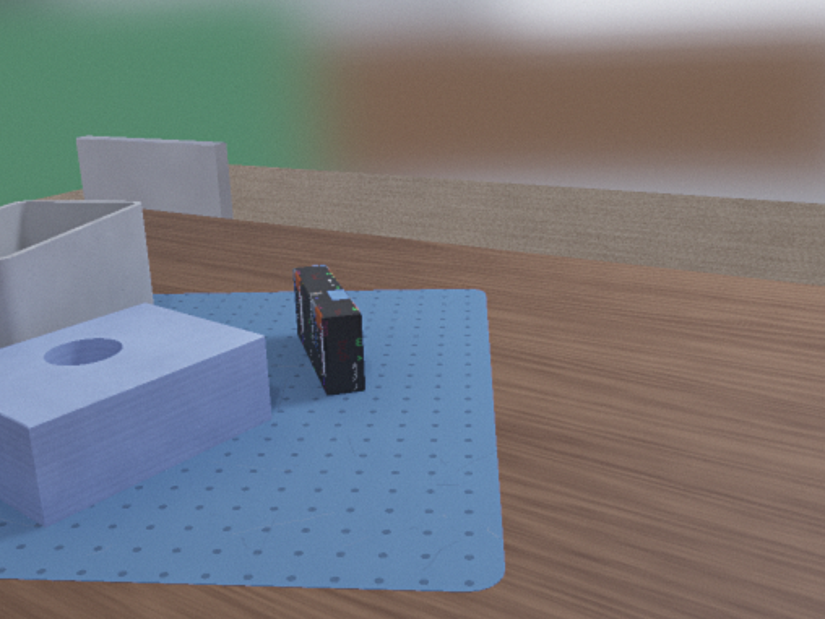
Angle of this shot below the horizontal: 18°
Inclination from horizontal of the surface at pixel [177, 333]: 0°
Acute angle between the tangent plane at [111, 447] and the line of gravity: 0°
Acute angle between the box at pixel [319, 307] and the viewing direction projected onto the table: 15°
